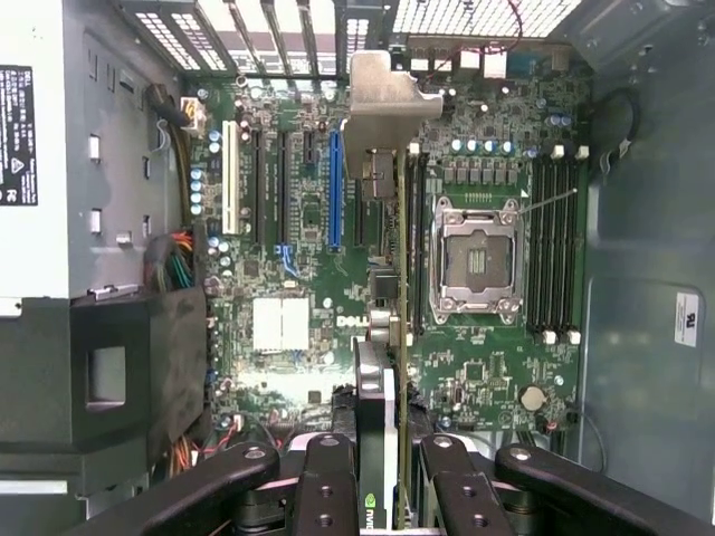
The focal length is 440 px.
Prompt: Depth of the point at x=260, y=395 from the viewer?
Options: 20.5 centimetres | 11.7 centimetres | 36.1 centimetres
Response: 36.1 centimetres

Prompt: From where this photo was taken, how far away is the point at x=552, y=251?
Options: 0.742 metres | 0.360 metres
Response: 0.360 metres

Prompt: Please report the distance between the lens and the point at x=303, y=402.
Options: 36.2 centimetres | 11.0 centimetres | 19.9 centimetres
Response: 36.2 centimetres

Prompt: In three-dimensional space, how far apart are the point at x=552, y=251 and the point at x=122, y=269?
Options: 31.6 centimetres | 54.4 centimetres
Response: 31.6 centimetres

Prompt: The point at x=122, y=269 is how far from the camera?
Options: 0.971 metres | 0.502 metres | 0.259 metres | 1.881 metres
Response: 0.259 metres

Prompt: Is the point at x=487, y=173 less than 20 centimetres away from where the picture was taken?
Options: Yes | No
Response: No

